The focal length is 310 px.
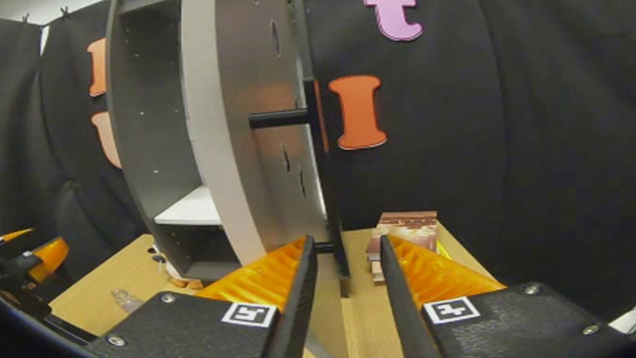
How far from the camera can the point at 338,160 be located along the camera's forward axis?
113.1 cm

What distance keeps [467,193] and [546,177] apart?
36.1 cm

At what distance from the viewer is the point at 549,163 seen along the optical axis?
0.933 meters

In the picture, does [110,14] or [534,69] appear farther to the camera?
[534,69]

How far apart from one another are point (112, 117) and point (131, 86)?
11.0 cm

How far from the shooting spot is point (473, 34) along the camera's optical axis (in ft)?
3.259

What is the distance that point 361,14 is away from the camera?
3.269ft

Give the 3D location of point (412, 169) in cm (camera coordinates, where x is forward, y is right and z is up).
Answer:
(114.0, 37.6, 3.7)

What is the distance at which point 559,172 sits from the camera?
899mm

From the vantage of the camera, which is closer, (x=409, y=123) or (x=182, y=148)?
(x=182, y=148)

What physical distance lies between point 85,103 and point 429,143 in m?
1.473

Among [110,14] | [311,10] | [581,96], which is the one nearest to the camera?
[110,14]

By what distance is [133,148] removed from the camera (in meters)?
0.582

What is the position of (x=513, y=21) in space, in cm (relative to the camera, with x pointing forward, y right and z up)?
(87.3, 82.6, 71.0)

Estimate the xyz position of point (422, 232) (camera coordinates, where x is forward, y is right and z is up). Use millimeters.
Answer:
(817, 299, -187)

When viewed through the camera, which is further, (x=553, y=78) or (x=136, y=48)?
(x=553, y=78)

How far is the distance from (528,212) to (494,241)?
0.239 metres

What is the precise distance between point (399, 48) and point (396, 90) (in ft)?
0.664

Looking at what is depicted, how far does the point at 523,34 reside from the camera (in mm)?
854

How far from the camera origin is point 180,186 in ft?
2.621

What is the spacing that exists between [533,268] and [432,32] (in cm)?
131.6

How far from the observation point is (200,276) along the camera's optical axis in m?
0.727

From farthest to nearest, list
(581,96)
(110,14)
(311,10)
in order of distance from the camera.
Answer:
1. (311,10)
2. (581,96)
3. (110,14)
